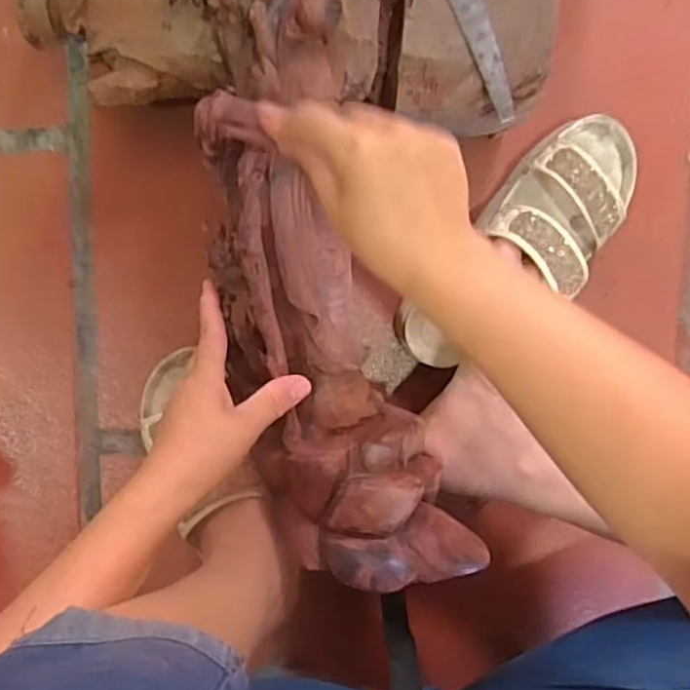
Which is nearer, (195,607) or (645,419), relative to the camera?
(645,419)

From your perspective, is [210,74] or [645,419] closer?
[645,419]

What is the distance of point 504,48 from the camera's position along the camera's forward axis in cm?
45.4

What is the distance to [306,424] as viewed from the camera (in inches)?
17.58

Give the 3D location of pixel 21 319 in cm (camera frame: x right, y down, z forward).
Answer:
(-28.4, -2.1, 52.6)

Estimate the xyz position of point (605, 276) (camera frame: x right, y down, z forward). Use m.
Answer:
(0.216, -0.055, 0.566)

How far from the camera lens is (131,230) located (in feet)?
1.718

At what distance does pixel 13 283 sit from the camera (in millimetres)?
524

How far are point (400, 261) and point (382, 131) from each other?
6.8cm

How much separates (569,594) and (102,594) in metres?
0.424

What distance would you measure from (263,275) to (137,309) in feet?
0.606

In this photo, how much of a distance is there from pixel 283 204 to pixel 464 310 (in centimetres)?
14.5

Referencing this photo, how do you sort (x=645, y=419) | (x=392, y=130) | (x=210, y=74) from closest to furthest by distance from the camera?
(x=645, y=419), (x=392, y=130), (x=210, y=74)

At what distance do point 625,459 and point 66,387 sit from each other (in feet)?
1.441

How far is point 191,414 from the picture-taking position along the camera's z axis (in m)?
0.383

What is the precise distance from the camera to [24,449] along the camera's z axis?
20.72 inches

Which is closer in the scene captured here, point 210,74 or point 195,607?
point 195,607

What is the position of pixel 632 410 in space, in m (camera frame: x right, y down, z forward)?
(0.126, 0.031, 0.294)

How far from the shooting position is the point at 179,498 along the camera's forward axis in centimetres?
35.9

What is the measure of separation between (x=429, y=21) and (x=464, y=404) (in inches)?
10.33

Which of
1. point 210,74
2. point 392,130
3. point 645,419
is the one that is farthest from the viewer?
point 210,74

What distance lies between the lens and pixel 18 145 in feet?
1.692

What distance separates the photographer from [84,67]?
51.6cm
